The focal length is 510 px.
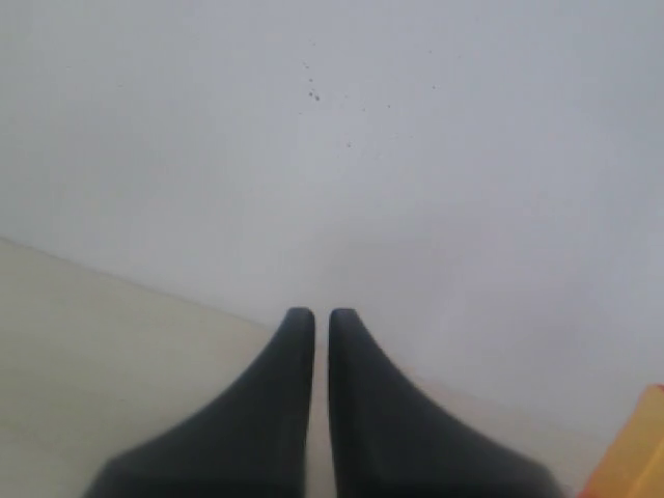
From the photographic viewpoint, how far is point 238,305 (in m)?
0.70

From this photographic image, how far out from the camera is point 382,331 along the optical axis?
748 mm

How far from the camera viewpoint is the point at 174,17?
57.2 centimetres

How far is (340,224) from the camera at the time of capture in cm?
67.8

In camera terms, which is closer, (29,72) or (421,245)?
(29,72)

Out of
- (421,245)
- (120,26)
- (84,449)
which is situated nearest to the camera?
(84,449)

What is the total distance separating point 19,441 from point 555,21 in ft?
2.17

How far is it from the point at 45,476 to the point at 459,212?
20.97 inches

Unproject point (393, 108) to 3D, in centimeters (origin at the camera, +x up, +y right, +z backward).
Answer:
(14.3, 7.7, -62.0)

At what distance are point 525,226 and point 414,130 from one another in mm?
216

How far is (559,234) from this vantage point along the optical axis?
0.71 m

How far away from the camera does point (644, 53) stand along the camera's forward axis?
0.62 meters

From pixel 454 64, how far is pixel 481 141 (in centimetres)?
10.2

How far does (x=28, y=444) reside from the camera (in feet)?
1.22

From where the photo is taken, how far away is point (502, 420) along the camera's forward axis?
78.5 centimetres

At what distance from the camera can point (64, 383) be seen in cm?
44.7

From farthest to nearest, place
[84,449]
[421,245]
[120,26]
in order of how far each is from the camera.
1. [421,245]
2. [120,26]
3. [84,449]

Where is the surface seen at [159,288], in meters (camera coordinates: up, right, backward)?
(-0.084, -0.228, -0.685)

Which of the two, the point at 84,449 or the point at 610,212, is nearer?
the point at 84,449

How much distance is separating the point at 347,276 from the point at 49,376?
1.239ft

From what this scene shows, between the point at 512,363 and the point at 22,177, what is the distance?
0.73m

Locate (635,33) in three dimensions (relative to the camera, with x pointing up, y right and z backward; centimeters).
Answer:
(22.6, 35.9, -60.6)
